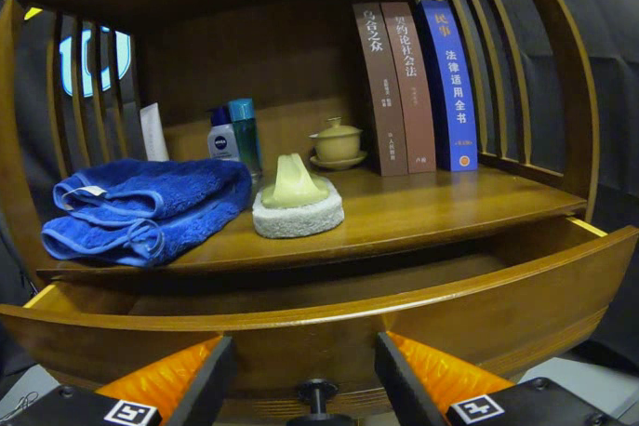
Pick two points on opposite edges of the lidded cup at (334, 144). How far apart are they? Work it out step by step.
Real size ≈ 6.8 cm
Opposite edges: (312, 144), (360, 144)
Size in pixels = 360 − 312 = 48 px
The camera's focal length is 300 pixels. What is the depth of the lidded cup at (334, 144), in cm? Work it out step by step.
Depth = focal length × real size ÷ size in pixels = 300 × 6.8 ÷ 48 = 42.5 cm
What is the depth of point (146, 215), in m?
0.217
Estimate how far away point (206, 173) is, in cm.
27.9
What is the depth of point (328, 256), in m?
0.197
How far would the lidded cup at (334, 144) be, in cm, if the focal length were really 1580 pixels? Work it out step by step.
Depth = focal length × real size ÷ size in pixels = 1580 × 6.8 ÷ 48 = 223.8 cm
